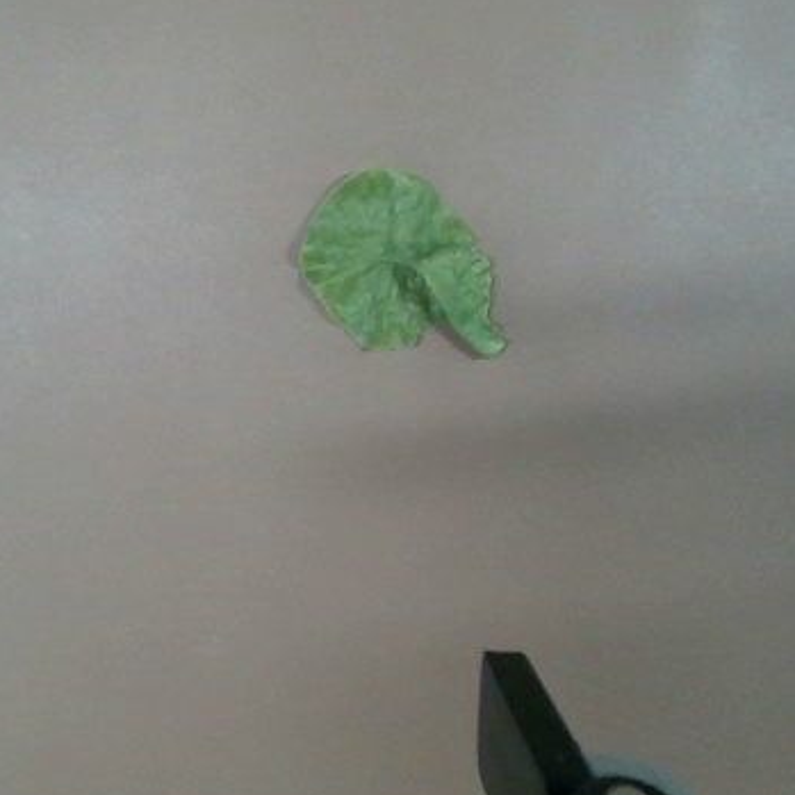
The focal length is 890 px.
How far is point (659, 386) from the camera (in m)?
0.58
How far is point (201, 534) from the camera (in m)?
0.60
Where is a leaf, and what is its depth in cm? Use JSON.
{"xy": [395, 265], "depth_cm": 57.5}
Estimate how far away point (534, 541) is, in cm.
59.6
